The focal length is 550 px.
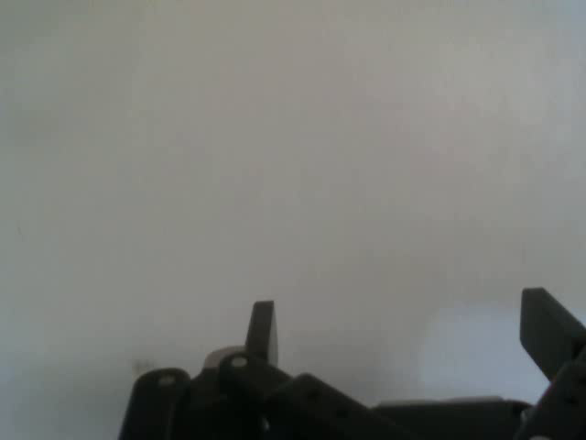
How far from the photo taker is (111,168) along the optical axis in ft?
1.08

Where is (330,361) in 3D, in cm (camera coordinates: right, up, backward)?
(2.1, -8.3, -32.2)

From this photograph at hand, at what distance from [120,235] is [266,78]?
126 mm

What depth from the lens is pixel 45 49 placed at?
0.33 meters

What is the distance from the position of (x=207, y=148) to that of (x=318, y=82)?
2.96 inches

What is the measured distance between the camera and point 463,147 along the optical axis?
0.32m

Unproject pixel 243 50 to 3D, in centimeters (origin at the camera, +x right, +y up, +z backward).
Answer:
(-3.0, 9.9, -32.6)

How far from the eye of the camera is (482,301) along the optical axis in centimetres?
31.8

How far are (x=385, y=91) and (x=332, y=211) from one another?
76 mm

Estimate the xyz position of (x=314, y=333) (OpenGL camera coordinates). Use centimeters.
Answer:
(1.2, -6.6, -32.2)

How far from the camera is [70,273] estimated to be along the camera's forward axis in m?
0.33

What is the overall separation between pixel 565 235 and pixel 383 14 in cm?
16.3

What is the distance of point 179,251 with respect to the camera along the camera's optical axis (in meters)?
0.33

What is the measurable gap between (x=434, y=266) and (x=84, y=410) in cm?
22.1

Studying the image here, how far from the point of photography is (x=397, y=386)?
32.0 cm

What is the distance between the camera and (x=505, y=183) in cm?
31.8

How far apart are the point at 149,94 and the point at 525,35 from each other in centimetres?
21.9

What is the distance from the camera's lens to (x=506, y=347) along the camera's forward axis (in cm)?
31.7
